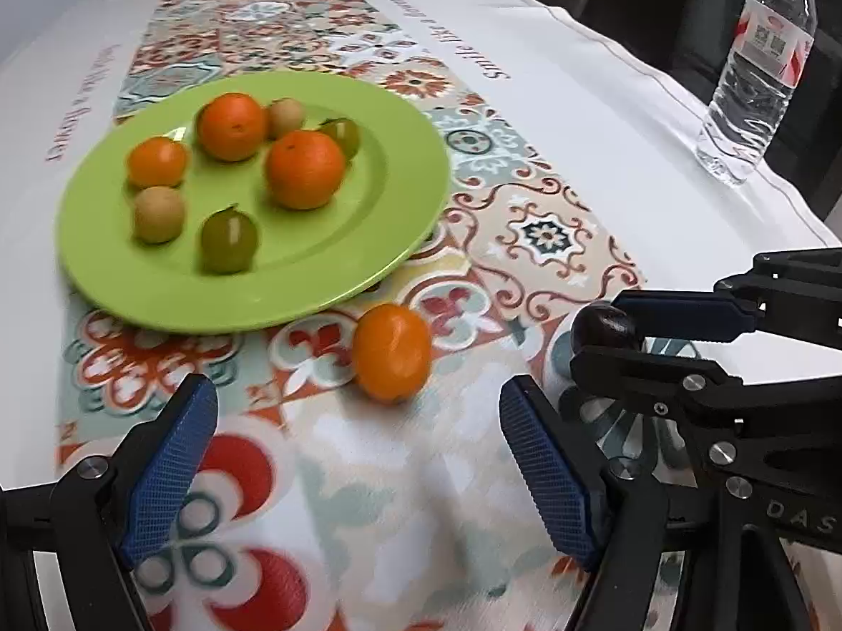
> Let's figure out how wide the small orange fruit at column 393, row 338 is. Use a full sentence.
The width across the small orange fruit at column 393, row 338 works out to 2.7 cm.
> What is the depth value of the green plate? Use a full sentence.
The green plate has a depth from the camera of 19.0 cm.
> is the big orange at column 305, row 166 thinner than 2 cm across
No.
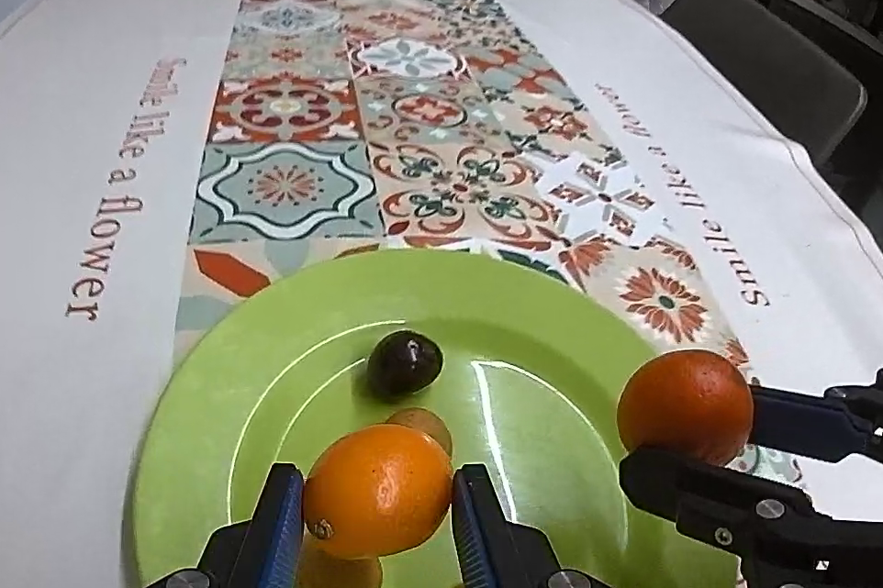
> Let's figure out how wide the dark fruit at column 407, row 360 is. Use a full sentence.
The width across the dark fruit at column 407, row 360 works out to 3.0 cm.
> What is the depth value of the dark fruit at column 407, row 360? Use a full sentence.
The dark fruit at column 407, row 360 has a depth from the camera of 20.6 cm.
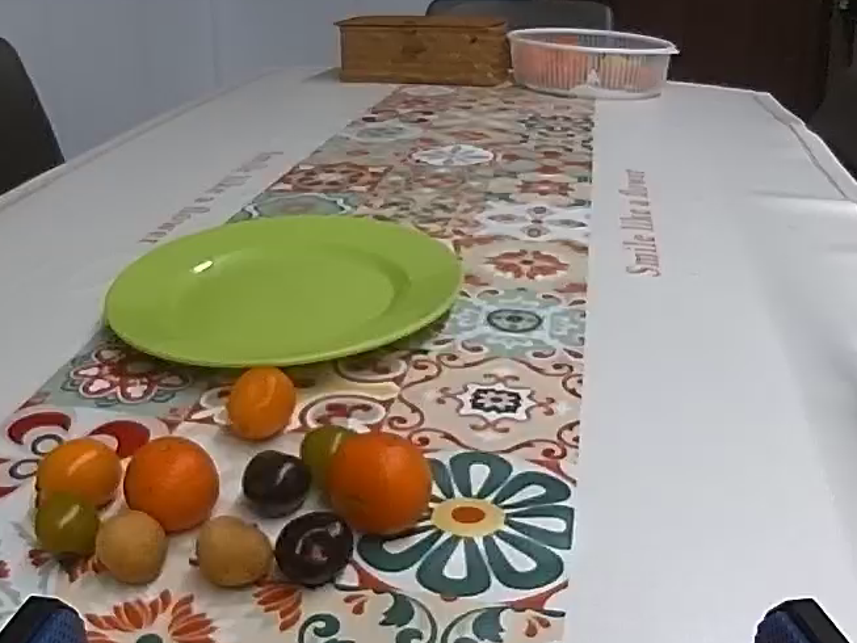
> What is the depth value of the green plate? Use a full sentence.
The green plate has a depth from the camera of 51.1 cm.
